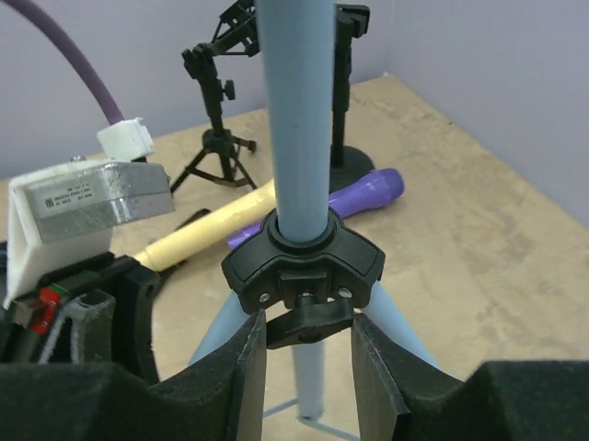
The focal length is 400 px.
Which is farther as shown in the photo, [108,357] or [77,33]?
[77,33]

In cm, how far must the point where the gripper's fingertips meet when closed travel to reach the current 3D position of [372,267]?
3.0

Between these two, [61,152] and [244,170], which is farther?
[61,152]

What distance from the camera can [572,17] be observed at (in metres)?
0.426

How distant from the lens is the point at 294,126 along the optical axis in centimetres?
11.2

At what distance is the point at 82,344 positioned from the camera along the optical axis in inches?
6.63

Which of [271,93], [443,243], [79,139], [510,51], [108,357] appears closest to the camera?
[271,93]

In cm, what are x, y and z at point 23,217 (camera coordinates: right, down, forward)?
(-10.1, -0.1, 15.4)

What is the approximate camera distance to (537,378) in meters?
0.032

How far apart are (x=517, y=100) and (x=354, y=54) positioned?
317 millimetres

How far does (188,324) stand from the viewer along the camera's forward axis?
42.5cm

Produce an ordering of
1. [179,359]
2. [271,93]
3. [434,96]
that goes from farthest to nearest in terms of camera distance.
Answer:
[434,96], [179,359], [271,93]

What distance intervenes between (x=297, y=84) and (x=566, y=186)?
1.727 ft

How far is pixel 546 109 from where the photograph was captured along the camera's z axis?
489mm

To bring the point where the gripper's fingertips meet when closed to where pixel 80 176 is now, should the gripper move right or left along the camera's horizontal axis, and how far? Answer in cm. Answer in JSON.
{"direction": "left", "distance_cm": 8.6}

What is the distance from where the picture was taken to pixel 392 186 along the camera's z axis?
497 mm

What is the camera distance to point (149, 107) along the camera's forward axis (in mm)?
638

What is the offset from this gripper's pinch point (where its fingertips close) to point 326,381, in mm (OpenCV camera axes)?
(24, 116, 231)

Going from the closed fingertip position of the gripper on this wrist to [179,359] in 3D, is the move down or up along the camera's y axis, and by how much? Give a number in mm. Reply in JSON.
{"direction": "down", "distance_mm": 100}

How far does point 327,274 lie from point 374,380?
0.065 m

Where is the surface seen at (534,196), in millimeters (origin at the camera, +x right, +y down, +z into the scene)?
(329, -34, 527)

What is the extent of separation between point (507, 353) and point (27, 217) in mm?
409

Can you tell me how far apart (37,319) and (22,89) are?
1.693ft

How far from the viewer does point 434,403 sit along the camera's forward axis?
0.042m

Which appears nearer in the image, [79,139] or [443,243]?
[443,243]

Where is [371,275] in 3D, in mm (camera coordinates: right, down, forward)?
(28, 20, 144)

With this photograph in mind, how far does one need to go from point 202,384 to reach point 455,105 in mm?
663
